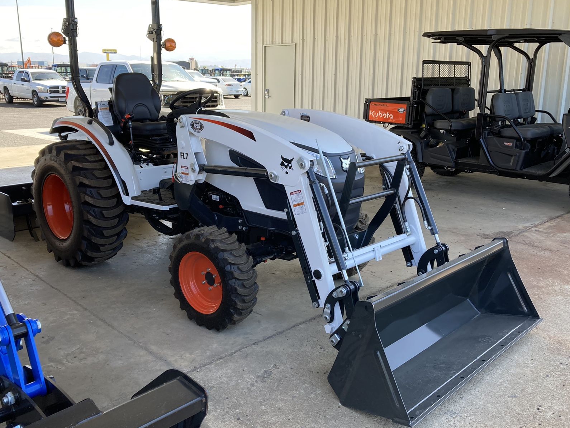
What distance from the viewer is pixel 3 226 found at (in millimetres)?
4975

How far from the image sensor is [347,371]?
8.33ft

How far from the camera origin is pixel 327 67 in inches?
433

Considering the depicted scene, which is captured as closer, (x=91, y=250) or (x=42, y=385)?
(x=42, y=385)

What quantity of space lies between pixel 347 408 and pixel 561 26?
7.37 metres

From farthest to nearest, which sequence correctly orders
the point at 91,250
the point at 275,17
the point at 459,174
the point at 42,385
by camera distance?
1. the point at 275,17
2. the point at 459,174
3. the point at 91,250
4. the point at 42,385

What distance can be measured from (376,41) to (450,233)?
5654 mm

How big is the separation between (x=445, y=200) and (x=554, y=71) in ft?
9.40

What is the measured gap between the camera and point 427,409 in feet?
7.89

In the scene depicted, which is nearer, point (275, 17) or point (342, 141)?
point (342, 141)

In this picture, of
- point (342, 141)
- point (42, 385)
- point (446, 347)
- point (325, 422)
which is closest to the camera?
point (42, 385)

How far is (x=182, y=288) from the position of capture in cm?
342

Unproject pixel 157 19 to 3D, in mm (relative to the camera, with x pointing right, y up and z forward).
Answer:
(-1064, 1628, 4566)

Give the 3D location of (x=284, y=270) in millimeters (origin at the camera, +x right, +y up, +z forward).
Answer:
(-6, -449, 4409)

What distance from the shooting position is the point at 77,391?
268cm

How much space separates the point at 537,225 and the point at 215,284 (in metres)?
3.95

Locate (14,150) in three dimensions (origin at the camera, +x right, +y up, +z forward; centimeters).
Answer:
(-518, 121, 1040)

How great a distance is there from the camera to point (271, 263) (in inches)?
180

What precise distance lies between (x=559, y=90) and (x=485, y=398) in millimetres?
6668

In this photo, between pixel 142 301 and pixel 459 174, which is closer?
pixel 142 301

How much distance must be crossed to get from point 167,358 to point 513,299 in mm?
2041

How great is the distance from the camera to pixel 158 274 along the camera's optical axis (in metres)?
4.26

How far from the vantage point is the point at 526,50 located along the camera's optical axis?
8060 mm
